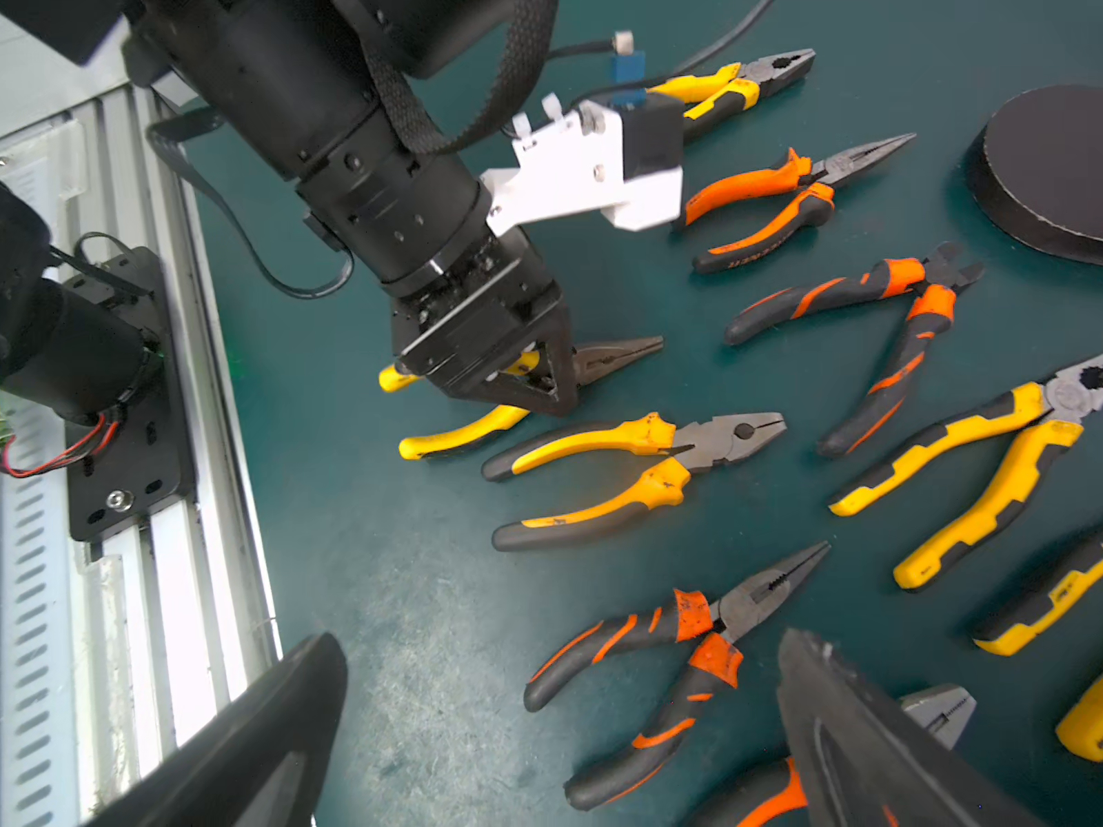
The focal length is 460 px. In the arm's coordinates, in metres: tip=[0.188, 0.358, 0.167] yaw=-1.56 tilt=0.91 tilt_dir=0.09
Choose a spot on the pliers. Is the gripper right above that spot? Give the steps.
Pliers: pixel (694, 618)
Spot straight below the gripper: (576, 654)
Error right in the picture: about 0.058 m
Error up in the picture: about 0.016 m
Picture right, in the arm's axes = (cos(yaw), sin(yaw)) = (cos(-1.56), sin(-1.56)) = (0.011, -1.000)
Picture up, in the arm's axes = (-sin(yaw), cos(yaw)) = (1.000, 0.011)
Move = error right * picture right + error up * picture up = 0.058 * (0.011, -1.000) + 0.016 * (1.000, 0.011) = (0.017, -0.058) m
New position = tip + move = (0.188, 0.358) + (0.017, -0.058) = (0.205, 0.300) m
Length of the move = sqrt(0.017^2 + (-0.058)^2) = 0.060 m
Lined up (within 0.02 m)? 0.060 >= 0.02, so no
